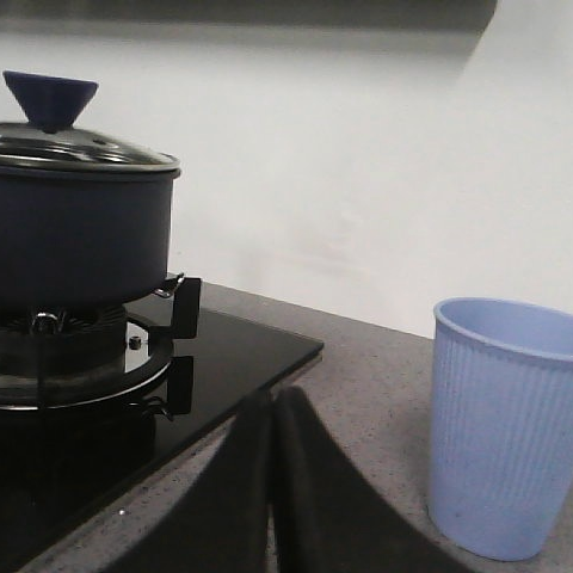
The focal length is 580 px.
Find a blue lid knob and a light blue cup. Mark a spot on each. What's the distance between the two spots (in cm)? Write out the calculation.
Blue lid knob: pixel (53, 102), depth ≈ 37.6 cm
Light blue cup: pixel (522, 370), depth ≈ 23.7 cm
Offset in the image plane ≈ 28.5 cm
Depth offset = 37.6 - 23.7 = 13.9 cm
Straight-line distance = √(offset in the image plane² + depth offset²) = √(28.5² + 13.9²) = 31.7 cm
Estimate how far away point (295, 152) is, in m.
0.608
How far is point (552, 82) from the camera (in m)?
0.499
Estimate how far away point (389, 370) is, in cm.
48.2
